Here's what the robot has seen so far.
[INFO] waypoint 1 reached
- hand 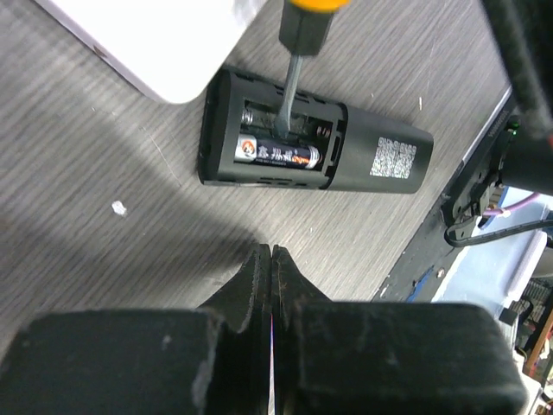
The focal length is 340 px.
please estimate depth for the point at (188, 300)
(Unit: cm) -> 13.5
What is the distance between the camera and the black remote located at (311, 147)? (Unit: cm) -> 14.0
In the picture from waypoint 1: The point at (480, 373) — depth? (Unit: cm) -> 3.0
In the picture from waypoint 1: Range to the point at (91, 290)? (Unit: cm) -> 10.7
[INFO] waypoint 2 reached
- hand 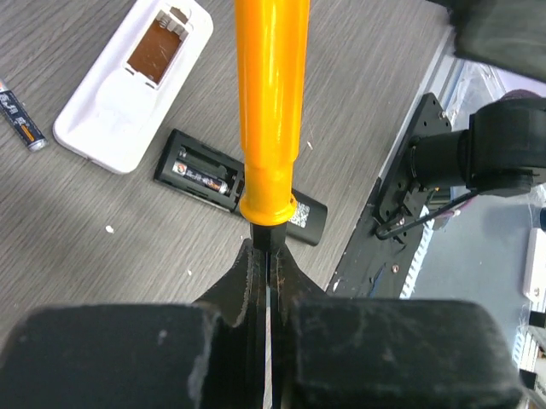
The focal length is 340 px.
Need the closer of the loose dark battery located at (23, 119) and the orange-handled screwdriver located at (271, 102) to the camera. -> orange-handled screwdriver
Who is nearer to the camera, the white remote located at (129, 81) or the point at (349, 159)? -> white remote located at (129, 81)
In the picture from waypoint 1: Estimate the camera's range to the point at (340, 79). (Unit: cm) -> 15.5
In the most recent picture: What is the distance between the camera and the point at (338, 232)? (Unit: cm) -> 33.2
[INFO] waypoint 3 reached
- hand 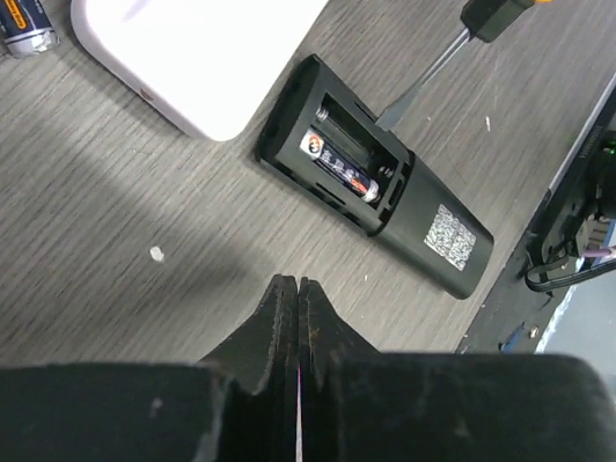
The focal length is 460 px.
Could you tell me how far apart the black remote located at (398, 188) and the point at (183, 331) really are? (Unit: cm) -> 9.7
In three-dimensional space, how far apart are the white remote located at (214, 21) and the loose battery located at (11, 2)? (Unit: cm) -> 4.2
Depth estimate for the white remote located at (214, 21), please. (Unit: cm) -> 10.9
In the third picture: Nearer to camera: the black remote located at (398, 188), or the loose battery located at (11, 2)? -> loose battery
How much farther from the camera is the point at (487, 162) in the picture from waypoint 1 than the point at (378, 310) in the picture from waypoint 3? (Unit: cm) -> 9.6
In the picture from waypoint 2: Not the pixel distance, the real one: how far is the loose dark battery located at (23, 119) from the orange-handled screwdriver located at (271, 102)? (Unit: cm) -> 16.4
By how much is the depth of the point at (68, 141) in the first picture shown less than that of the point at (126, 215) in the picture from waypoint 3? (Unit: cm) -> 3.2
